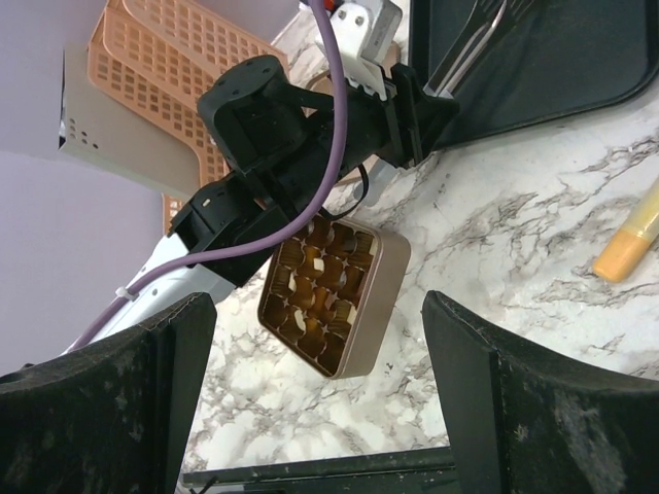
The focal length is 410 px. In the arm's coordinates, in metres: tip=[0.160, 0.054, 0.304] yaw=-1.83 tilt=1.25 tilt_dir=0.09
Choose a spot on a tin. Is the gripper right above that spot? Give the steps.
Tin: at (376, 304)
Where the gripper would land: (571, 322)
Offset right in the image ≈ -0.189 m
Offset up in the image ≈ 0.029 m
Image right, in the arm's axes = (cos(yaw), sin(yaw)) = (cos(-1.83), sin(-1.83)) = (-0.256, -0.967)
Image up, in the arm's axes = (-sin(yaw), cos(yaw)) = (0.967, -0.256)
Move = offset right · image right + offset up · image up = -0.189 · (-0.256, -0.967) + 0.029 · (0.967, -0.256) = (0.076, 0.175) m
Goal = tip + move = (0.160, 0.054) + (0.076, 0.175) = (0.236, 0.229) m
Distance to move = √(0.076² + 0.175²) = 0.191 m
Lined up (within 0.02 m)? 0.191 ≥ 0.02, so no
